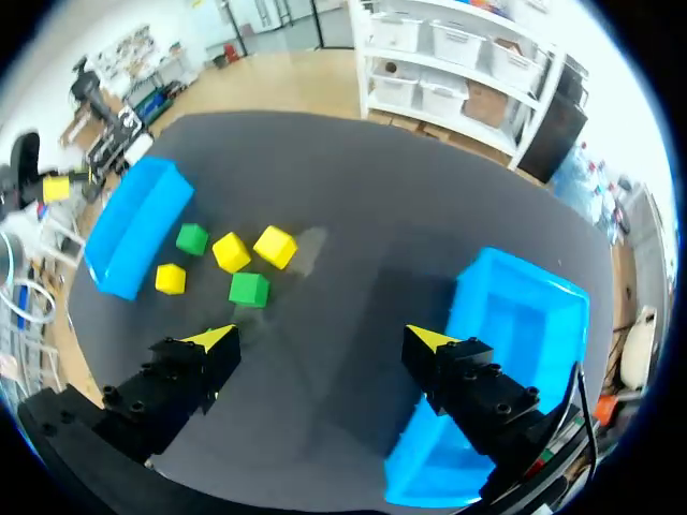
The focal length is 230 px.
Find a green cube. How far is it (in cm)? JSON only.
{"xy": [249, 290], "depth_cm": 20.8}
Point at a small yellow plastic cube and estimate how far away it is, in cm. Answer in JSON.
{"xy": [170, 278], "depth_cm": 23.3}
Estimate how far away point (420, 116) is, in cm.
116.7
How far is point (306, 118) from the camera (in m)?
0.356
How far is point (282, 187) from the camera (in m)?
0.295
